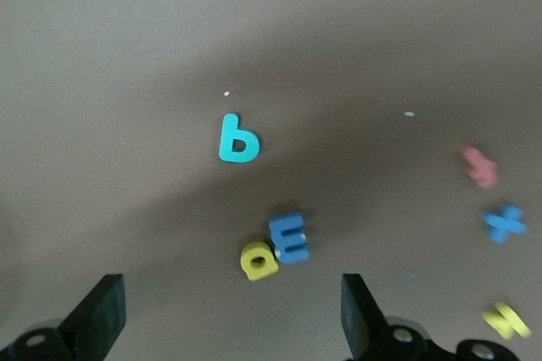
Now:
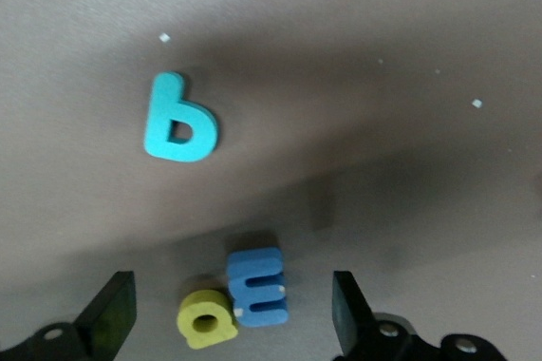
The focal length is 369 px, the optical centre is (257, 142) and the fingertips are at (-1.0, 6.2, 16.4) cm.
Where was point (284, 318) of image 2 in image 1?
[306, 256]
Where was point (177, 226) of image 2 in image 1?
[237, 201]
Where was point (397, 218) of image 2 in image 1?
[371, 185]
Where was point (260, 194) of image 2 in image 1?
[286, 178]
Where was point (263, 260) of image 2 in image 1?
[290, 218]
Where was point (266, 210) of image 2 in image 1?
[290, 187]
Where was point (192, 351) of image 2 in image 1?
[250, 282]
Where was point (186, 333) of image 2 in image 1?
[246, 270]
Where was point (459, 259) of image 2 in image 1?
[414, 209]
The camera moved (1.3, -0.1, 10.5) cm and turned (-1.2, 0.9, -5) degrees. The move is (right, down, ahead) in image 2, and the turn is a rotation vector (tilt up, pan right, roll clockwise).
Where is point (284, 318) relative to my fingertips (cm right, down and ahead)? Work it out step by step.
Same point in image 1: (306, 256)
Lens distortion: small
Without the rotation = (306, 256) rotated by (1.2, -0.9, 5) degrees = (290, 251)
Disparity in y = 251 - 318 = -67 px
Pixels from centre = 251 - 142 = 109 px
Depth = (focal length * move down - pixels from centre * move ahead) / disparity = (369 * (-0.1) - 109 * 10.5) / (-67) = (-36.9 - 1144.5) / (-67) = -1181.4 / (-67) = 17.6 cm
Right of the camera = (x - centre x) * depth / focal length = (284 - 257) * 17.6 / 369 = 1.3 cm
Down from the camera = (y - centre y) * depth / focal length = (318 - 142) * 17.6 / 369 = 8.4 cm
From the fingertips = (right, down, depth) - fingertips = (1.3, 8.4, 17.6) - (-1.0, 6.2, 16.4) = (2.3, 2.2, 1.2) cm
Is that point where the fingertips would close? no
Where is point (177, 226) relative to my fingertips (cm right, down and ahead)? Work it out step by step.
Same point in image 1: (237, 201)
Lens distortion: small
Without the rotation = (237, 201) rotated by (1.2, -0.9, 5) degrees = (227, 191)
Disparity in x = 227 - 177 = 50 px
Pixels from centre = 227 - 257 = -30 px
Depth = (focal length * move right - pixels from centre * move ahead) / disparity = (369 * 1.3 - (-30) * 10.5) / 50 = (479.7 - (-315)) / 50 = 794.7 / 50 = 15.9 cm
Right of the camera = (x - centre x) * depth / focal length = (177 - 257) * 15.9 / 369 = -3.4 cm
Down from the camera = (y - centre y) * depth / focal length = (226 - 142) * 15.9 / 369 = 3.6 cm
From the fingertips = (right, down, depth) - fingertips = (-3.4, 3.6, 15.9) - (-1.0, 6.2, 16.4) = (-2.4, -2.6, -0.5) cm
Is that point where the fingertips would close? no
